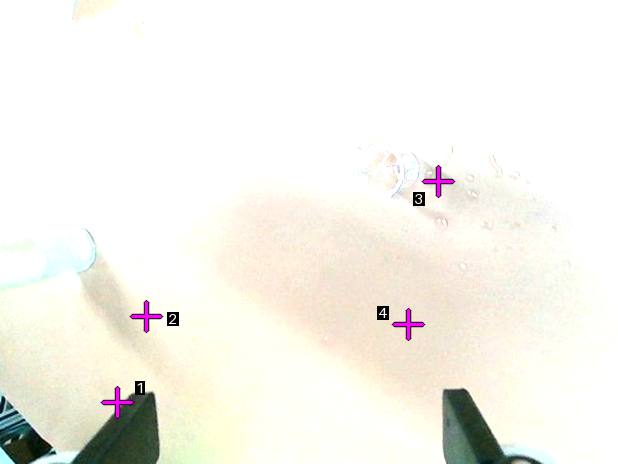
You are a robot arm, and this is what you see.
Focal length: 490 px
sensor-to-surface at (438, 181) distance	49.3 cm.
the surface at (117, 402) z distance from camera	81.3 cm.
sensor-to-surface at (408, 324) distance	53.4 cm.
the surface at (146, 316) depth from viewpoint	74.7 cm.
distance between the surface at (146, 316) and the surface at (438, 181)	49.0 cm.
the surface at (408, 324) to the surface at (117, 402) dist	53.6 cm.
